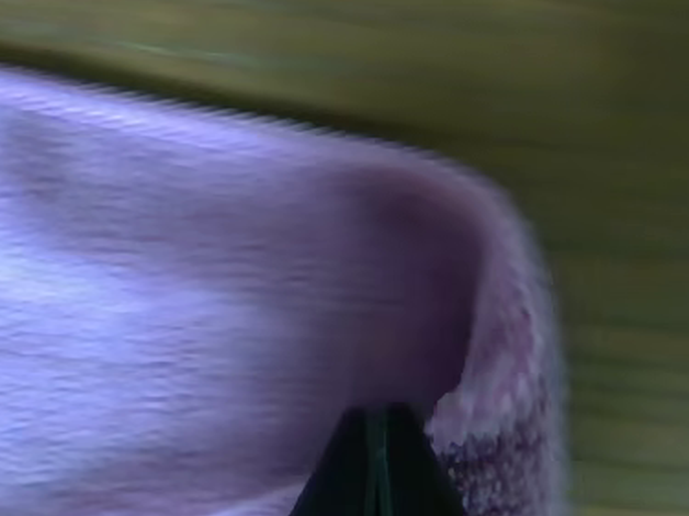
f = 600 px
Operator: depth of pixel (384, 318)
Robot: 9.7 centimeters
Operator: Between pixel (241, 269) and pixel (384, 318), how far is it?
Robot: 2.5 centimeters
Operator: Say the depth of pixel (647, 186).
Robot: 9.3 centimeters
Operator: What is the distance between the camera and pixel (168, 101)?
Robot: 9.2 centimeters
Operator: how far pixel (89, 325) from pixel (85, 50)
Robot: 4.4 centimeters
